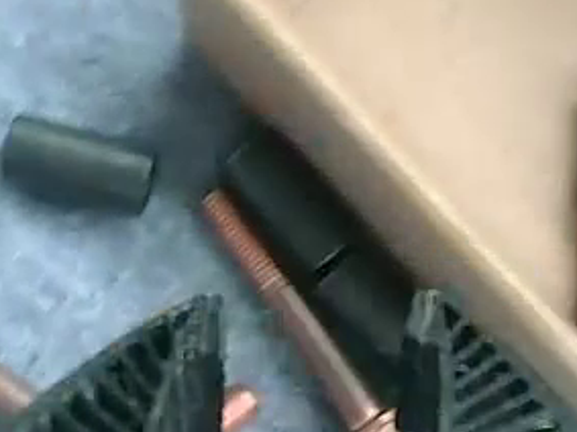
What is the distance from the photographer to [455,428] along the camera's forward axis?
9.7 cm

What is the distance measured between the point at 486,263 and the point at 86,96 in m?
0.112

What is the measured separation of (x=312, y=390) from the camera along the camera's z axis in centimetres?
22.5

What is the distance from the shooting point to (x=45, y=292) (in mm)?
222

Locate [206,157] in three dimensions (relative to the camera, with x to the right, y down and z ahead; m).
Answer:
(-0.021, -0.015, 0.234)

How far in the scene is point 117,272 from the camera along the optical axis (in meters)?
0.225

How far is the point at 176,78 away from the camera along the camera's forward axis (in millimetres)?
238

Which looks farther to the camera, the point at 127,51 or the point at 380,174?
the point at 127,51

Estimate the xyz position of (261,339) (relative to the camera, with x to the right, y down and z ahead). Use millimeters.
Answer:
(-6, 30, 226)

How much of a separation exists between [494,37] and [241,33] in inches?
3.33

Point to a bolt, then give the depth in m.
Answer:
(278, 306), 0.221 m

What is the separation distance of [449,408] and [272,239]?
0.411ft

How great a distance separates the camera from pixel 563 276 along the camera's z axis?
0.236 metres

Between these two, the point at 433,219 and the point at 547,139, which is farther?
the point at 547,139

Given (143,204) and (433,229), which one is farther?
(143,204)

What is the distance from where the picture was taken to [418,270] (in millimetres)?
212

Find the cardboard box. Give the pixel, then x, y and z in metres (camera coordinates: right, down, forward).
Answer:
(233, 35), at (-0.012, -0.040, 0.203)

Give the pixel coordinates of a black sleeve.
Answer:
[286, 202]

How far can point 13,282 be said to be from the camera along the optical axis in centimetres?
22.1

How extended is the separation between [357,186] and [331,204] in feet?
0.052
